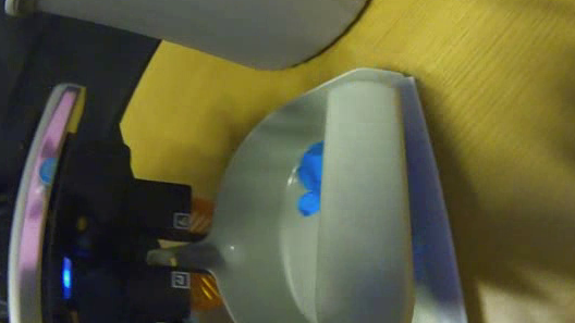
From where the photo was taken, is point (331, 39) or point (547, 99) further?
point (331, 39)

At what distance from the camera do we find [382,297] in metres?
0.11

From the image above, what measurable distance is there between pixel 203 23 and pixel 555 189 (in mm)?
257

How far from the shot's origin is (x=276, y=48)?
26.8 cm

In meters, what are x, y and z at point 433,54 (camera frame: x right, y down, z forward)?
(0.104, -0.092, 0.230)

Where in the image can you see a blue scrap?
[309, 178]

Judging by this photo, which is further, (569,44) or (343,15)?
(343,15)

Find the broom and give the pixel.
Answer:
[366,227]

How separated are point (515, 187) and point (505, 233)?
33 mm

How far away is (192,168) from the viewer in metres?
0.44

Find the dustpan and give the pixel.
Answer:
(254, 249)

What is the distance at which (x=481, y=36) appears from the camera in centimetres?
20.5

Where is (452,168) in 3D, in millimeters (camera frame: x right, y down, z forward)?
(107, 3, 208)

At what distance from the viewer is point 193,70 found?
18.92 inches

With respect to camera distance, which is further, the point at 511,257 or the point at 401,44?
the point at 401,44

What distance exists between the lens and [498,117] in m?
0.19

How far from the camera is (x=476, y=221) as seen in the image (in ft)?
0.63

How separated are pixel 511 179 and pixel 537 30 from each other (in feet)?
0.40

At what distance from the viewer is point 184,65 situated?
1.660 feet

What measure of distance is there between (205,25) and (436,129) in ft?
0.59
